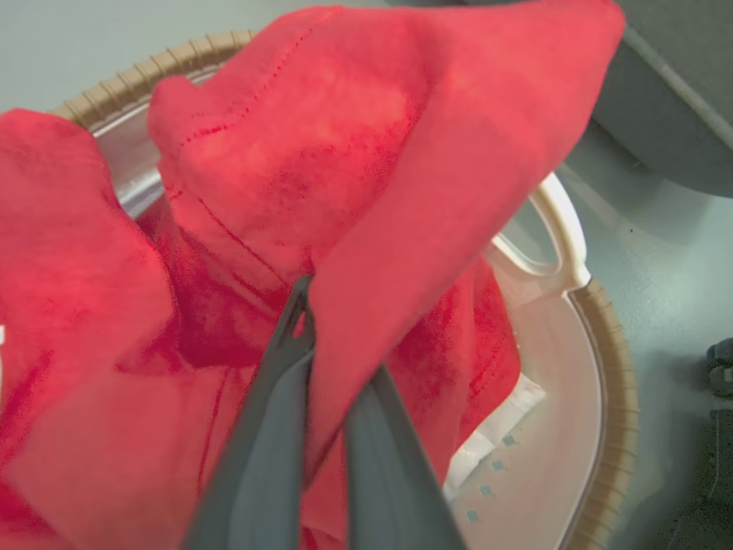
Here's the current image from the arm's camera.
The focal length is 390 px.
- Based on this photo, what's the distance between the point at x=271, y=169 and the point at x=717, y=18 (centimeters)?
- 29.3 centimeters
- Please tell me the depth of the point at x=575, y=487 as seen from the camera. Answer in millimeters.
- 161 millimeters
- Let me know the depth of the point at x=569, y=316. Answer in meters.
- 0.173 meters
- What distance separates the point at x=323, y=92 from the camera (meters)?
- 0.104 meters
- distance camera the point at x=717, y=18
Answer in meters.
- 0.237 meters
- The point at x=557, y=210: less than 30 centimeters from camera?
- Yep
